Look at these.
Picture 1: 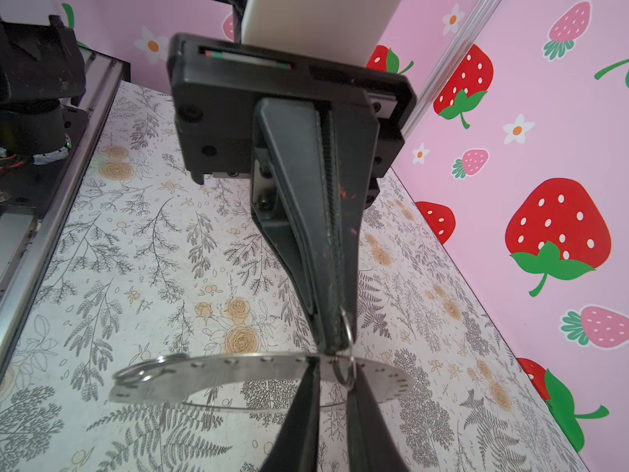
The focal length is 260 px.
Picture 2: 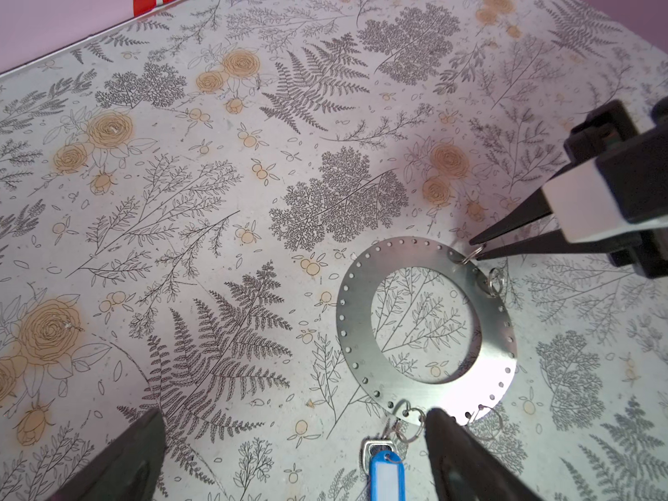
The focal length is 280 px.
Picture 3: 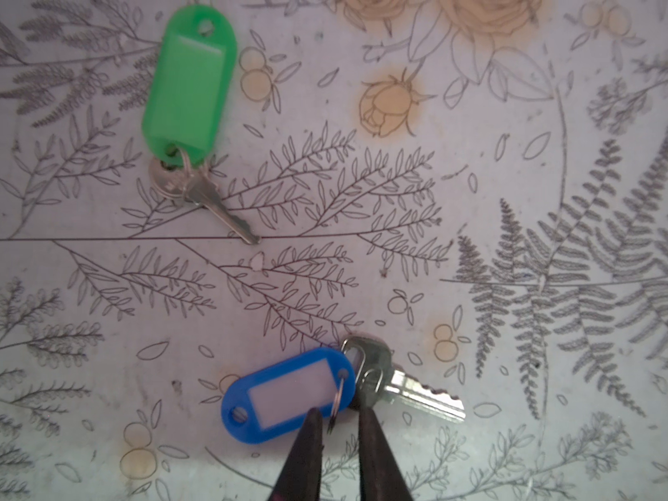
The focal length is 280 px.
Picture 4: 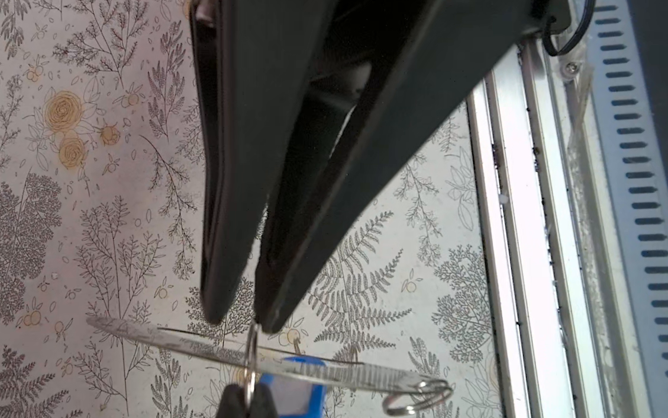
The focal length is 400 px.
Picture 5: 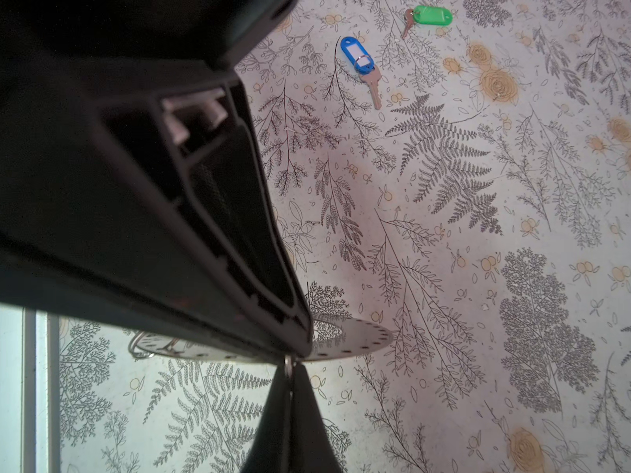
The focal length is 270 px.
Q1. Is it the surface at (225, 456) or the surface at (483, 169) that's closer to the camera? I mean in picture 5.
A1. the surface at (225, 456)

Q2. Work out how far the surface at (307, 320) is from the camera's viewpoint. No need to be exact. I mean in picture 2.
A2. 21 centimetres

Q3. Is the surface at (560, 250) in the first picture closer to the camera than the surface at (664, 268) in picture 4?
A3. no

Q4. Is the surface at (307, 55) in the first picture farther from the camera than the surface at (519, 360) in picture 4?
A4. no

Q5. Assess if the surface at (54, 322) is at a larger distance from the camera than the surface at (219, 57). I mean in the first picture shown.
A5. yes

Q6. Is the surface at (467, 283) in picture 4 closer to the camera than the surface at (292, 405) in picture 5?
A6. no

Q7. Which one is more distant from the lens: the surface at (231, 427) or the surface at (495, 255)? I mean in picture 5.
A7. the surface at (495, 255)

